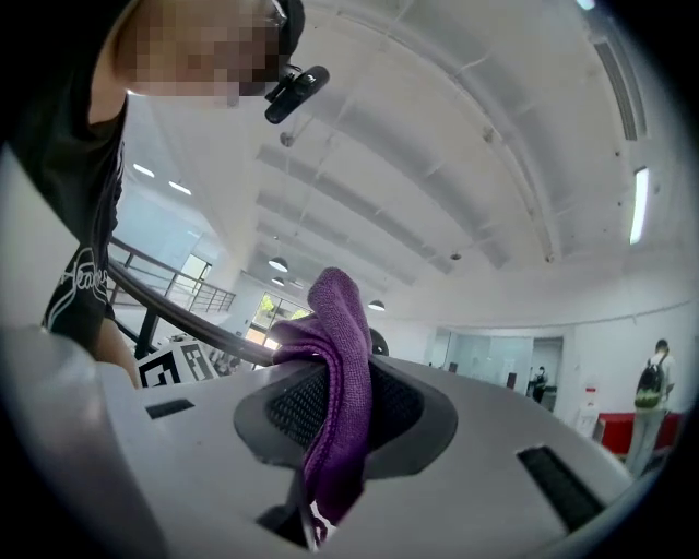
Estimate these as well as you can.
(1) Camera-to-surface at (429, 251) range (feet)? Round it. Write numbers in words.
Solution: Fourteen feet
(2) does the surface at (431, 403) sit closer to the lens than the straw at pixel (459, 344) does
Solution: Not in the image
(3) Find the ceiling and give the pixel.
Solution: (460, 164)
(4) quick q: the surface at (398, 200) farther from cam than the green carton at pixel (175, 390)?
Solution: Can't see any green carton
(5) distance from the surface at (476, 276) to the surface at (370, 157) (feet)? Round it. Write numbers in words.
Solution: Thirteen feet
